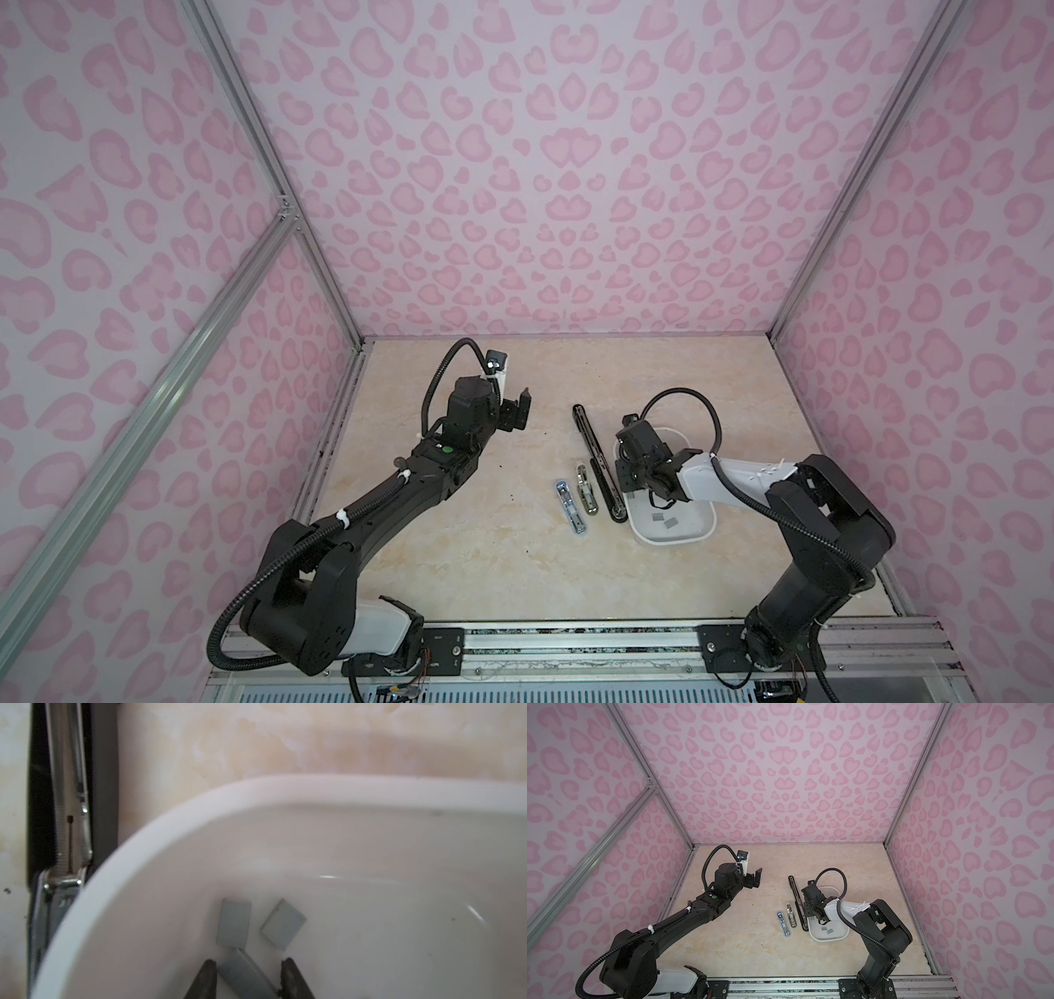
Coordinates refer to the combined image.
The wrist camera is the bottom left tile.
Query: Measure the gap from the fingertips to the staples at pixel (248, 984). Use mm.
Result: 9 millimeters
